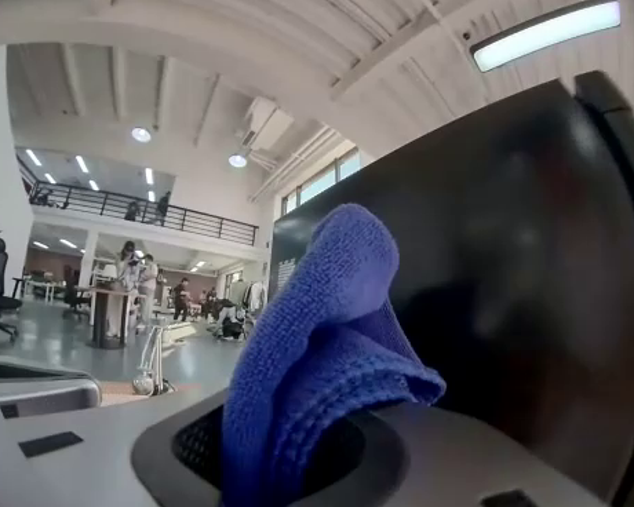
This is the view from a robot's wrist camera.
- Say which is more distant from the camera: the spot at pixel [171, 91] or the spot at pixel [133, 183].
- The spot at pixel [133, 183]
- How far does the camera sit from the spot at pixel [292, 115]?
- 4.66 m
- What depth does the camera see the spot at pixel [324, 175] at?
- 5.55 m
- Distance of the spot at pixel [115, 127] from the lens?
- 4.05 m
